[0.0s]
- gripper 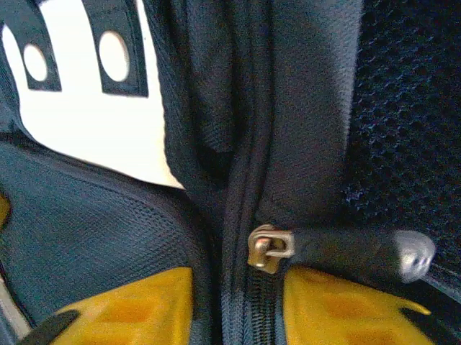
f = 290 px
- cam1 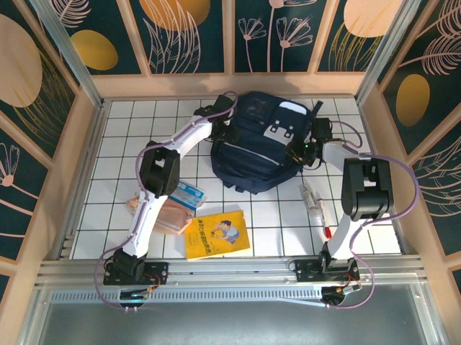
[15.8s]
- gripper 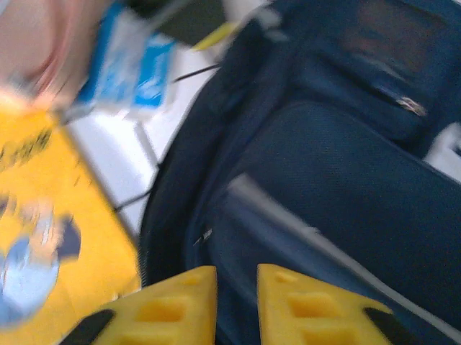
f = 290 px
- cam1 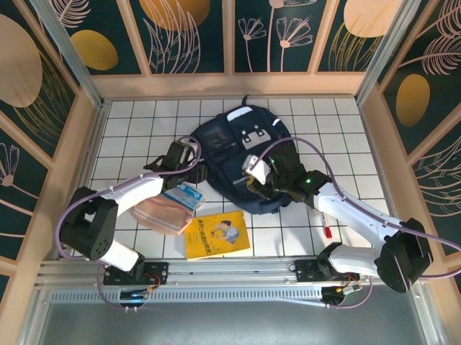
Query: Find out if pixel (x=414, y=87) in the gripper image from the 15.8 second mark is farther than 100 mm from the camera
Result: yes
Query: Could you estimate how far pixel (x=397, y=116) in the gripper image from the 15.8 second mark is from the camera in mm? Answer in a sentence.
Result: It's about 232 mm away.
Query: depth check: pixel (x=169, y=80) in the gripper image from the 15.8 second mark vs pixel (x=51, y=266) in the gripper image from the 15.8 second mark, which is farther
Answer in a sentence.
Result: Pixel (x=169, y=80) in the gripper image from the 15.8 second mark is further away.
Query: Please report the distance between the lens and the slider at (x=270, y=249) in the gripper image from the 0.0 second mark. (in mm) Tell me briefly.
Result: Looks like 79 mm.
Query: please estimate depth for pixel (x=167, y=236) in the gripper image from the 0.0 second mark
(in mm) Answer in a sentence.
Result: The camera is 98 mm from pixel (x=167, y=236) in the gripper image from the 0.0 second mark.
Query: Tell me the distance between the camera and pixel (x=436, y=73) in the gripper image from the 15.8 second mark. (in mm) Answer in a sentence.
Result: The depth is 246 mm.
